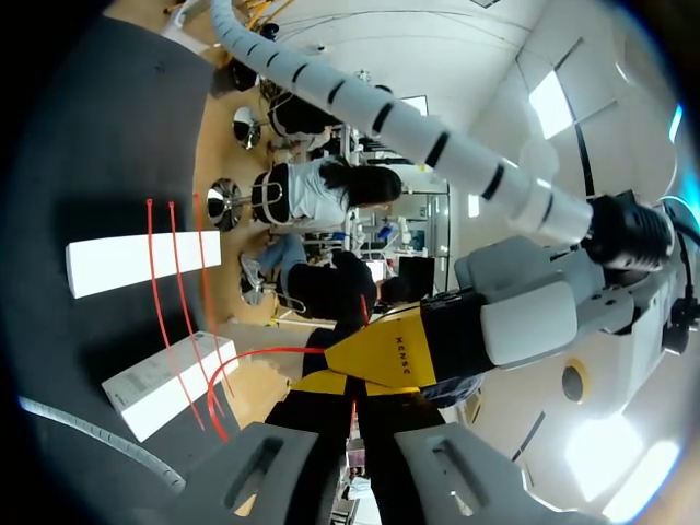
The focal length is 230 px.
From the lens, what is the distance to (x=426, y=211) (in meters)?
5.684

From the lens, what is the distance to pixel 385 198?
1018mm

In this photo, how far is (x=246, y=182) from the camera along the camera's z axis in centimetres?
161.9

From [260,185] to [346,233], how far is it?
0.826 m

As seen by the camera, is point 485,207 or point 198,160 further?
point 485,207

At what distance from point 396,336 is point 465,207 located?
545.4cm

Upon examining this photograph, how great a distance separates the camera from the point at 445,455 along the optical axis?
0.141 feet

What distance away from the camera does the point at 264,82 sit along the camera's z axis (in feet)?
4.850

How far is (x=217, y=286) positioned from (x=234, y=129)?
3.827 feet

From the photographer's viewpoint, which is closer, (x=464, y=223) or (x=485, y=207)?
(x=485, y=207)

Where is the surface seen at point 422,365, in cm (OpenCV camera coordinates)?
(2.3, 3.4, 7.2)

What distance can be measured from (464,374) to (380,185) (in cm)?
101.1

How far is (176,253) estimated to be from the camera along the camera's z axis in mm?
265

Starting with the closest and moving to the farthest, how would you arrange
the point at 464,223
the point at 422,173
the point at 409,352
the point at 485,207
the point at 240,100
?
the point at 409,352, the point at 240,100, the point at 485,207, the point at 464,223, the point at 422,173

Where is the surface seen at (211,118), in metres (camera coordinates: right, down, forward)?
(-0.983, -1.013, 1.095)

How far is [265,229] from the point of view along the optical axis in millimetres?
1937

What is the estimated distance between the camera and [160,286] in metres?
0.316

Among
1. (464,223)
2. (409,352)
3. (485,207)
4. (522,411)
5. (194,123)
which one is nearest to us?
(409,352)

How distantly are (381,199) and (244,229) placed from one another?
117.4cm

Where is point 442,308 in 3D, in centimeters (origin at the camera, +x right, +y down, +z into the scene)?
(2.8, 1.4, 7.1)

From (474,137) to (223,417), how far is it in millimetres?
5034

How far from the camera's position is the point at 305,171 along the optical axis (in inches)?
40.82

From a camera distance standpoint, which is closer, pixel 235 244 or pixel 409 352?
pixel 409 352
